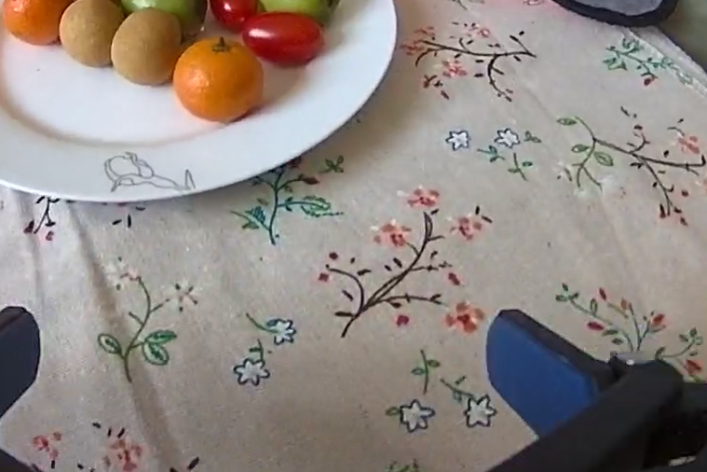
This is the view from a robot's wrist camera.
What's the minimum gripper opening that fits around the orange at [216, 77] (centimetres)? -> It measures about 3.2 centimeters.
